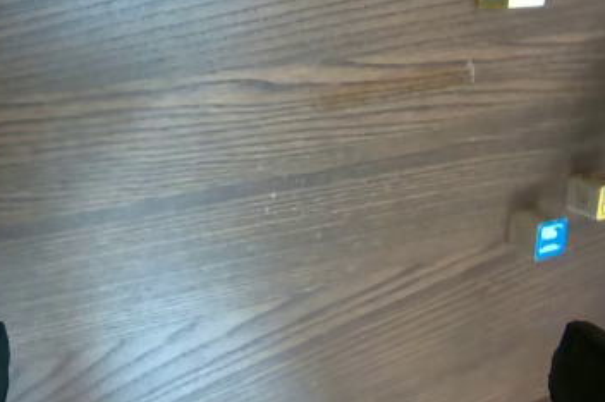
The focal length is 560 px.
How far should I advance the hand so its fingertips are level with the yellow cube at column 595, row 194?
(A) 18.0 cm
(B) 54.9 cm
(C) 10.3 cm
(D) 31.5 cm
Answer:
D
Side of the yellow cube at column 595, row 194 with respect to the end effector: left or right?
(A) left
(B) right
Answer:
B
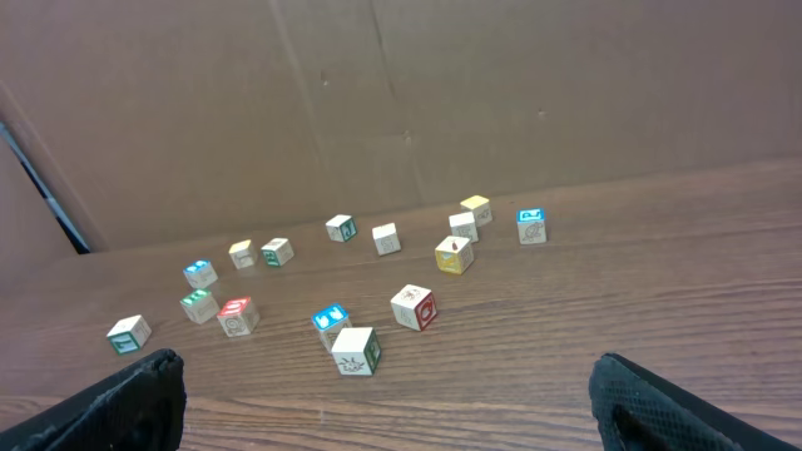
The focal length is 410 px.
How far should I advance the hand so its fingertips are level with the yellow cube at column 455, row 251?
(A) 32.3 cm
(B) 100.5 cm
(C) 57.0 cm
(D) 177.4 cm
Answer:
A
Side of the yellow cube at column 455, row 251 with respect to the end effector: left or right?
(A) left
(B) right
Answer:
B
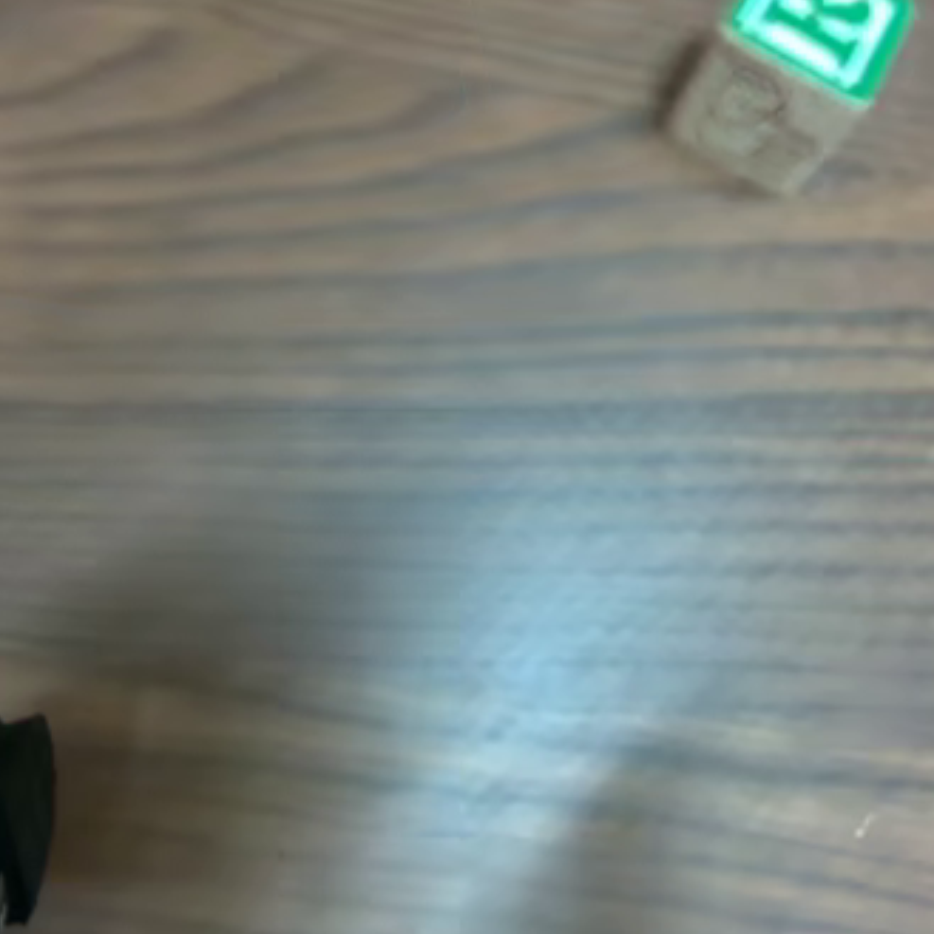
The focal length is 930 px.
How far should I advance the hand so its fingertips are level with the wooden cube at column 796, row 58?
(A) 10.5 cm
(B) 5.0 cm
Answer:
A
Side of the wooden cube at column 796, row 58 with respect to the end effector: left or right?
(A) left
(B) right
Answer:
B
